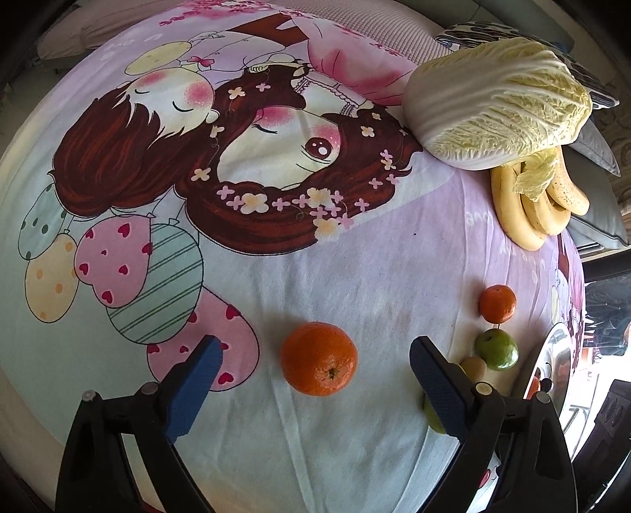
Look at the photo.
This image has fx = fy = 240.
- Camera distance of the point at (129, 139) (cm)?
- 11.7cm
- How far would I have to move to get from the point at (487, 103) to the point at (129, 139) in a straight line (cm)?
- 25.3cm
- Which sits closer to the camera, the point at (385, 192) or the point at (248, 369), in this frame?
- the point at (248, 369)
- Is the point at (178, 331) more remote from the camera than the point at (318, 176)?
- no
